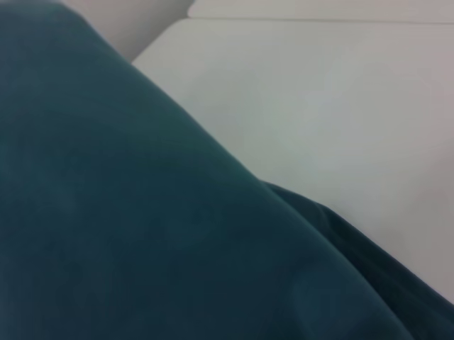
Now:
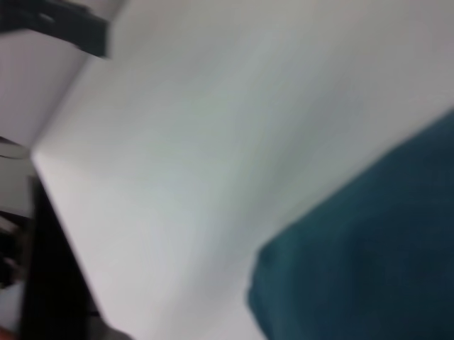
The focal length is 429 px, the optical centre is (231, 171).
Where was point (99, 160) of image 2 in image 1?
out of view
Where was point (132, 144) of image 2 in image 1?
out of view
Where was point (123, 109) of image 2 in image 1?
out of view
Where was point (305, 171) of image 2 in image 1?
out of view
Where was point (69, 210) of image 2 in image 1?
out of view
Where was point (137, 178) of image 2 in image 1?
out of view
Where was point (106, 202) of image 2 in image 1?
out of view
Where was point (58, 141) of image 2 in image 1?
out of view
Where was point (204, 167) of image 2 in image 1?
out of view
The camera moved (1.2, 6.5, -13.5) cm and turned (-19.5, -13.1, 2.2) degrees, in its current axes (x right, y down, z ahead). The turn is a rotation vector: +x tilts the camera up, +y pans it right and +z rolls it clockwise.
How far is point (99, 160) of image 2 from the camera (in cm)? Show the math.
Match in image 1: out of view, so can't triangulate
Depth by eye: about 60.5 cm
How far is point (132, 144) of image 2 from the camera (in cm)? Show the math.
Match in image 1: out of view, so can't triangulate
Depth by eye: about 56.6 cm
